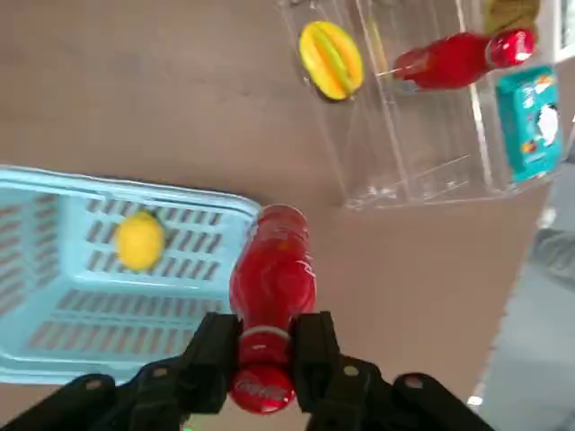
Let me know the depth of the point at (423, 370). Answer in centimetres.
68.5 centimetres

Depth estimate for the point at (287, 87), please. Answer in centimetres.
49.8 centimetres

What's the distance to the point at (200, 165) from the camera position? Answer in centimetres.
51.2 centimetres

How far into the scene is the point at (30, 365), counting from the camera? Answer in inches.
14.8 inches

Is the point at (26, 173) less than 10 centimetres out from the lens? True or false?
false

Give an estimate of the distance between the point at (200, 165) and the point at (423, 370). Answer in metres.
0.575 metres

